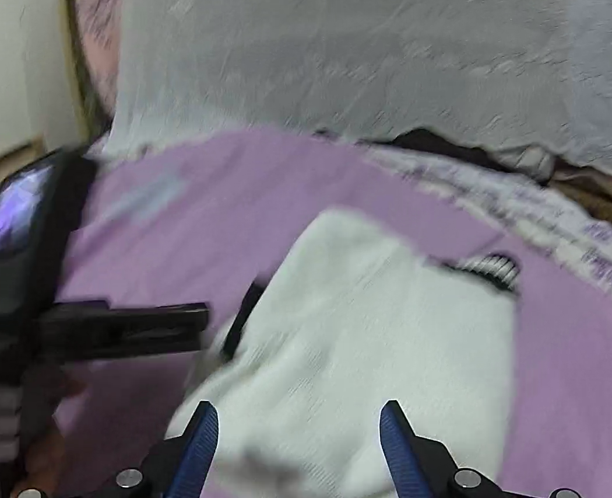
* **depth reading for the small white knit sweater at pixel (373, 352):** 20 cm
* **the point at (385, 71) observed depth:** 64 cm
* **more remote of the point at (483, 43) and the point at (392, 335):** the point at (483, 43)
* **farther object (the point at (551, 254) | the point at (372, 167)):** the point at (372, 167)
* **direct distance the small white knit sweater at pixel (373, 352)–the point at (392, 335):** 2 cm
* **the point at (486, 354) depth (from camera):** 18 cm
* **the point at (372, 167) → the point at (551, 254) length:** 31 cm
